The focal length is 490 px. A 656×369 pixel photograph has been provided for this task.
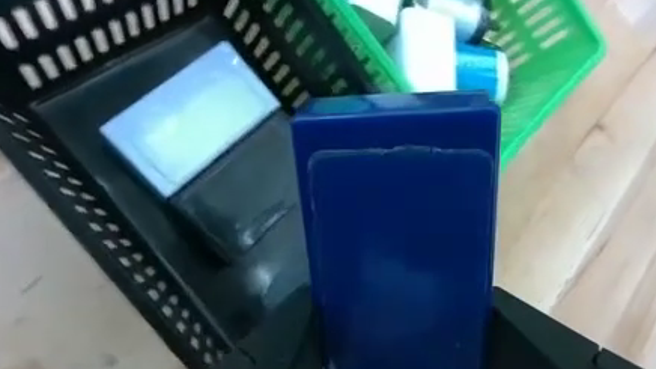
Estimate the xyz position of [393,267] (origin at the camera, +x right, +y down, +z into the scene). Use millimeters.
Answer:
(12, 15, 84)

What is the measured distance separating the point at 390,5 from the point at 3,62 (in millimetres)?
145

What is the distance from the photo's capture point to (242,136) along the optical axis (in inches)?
8.12

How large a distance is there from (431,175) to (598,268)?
25.6 cm

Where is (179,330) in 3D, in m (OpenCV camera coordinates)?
(-0.047, 0.047, 0.157)

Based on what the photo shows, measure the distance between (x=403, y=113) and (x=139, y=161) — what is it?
0.139 meters

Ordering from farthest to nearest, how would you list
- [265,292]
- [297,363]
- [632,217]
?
[632,217] > [265,292] > [297,363]

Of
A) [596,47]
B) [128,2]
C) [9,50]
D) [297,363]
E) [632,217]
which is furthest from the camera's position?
[632,217]

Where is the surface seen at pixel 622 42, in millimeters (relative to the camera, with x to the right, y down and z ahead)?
(201, -97, 325)

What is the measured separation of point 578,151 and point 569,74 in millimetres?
82

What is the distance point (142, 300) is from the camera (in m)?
0.146

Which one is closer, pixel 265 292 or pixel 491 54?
pixel 265 292

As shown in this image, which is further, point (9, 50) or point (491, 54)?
point (491, 54)

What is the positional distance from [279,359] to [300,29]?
0.496ft

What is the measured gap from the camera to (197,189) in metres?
0.201

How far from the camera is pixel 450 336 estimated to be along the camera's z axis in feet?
0.285

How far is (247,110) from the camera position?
0.206 m

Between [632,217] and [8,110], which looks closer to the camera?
[8,110]

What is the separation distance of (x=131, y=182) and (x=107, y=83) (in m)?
0.041

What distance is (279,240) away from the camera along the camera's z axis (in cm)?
21.5

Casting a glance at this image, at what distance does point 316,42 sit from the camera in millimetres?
193

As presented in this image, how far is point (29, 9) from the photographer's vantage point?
159mm

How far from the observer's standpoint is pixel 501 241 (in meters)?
0.260
